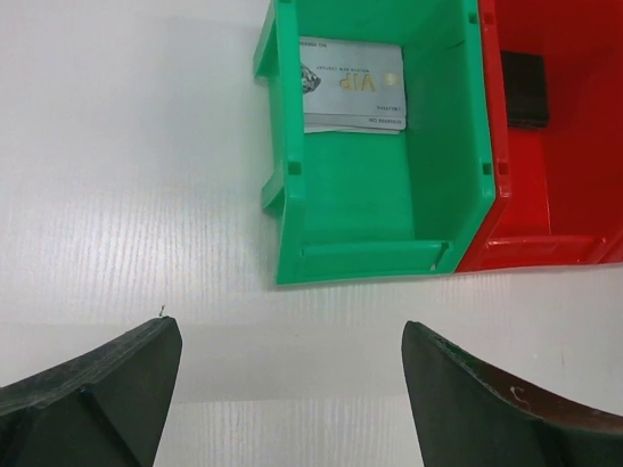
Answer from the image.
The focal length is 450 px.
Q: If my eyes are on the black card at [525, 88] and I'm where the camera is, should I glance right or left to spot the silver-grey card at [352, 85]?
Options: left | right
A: left
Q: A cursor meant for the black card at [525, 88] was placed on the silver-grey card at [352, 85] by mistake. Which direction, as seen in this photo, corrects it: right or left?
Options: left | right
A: right
